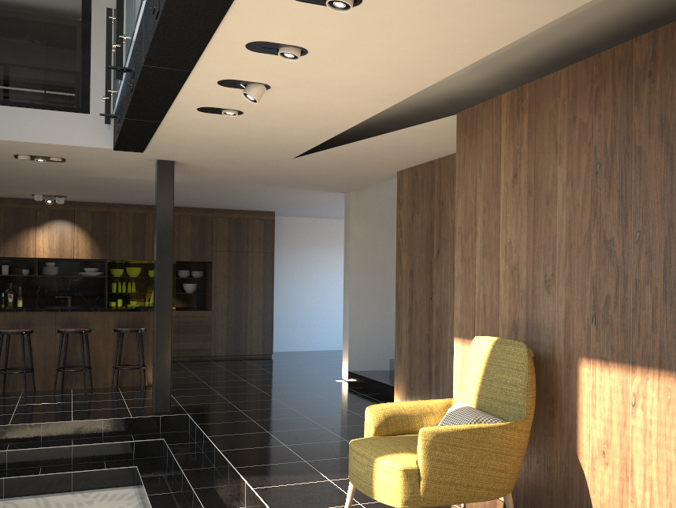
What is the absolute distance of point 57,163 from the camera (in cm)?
793

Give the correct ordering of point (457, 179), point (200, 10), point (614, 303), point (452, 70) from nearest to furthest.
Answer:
point (200, 10)
point (614, 303)
point (452, 70)
point (457, 179)

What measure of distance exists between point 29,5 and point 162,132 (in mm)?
25573

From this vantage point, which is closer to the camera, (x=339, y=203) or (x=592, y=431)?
(x=592, y=431)

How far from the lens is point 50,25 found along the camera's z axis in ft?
91.6

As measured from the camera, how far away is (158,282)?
749cm

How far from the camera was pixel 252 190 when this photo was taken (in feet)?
32.8

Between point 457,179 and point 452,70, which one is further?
point 457,179

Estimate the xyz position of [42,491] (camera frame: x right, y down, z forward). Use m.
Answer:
(-2.68, 2.15, 6.38)

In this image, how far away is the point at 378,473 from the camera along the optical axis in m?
3.67

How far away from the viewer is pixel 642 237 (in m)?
3.45

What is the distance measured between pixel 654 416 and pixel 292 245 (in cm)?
1103

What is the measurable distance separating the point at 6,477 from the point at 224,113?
12.6 ft

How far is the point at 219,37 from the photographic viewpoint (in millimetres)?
3704

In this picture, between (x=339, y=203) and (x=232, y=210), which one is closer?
(x=339, y=203)

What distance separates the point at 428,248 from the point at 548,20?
161 inches

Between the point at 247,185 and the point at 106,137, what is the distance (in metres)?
2.77

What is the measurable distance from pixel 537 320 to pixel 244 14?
2.42 metres

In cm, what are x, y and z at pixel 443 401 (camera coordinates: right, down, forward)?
(69, 95, 447)

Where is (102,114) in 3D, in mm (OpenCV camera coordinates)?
(-2053, -1209, 6203)

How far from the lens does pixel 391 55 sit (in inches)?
155

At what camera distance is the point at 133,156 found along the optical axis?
738cm

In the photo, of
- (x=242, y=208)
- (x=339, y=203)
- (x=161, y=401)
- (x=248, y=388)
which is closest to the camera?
(x=161, y=401)
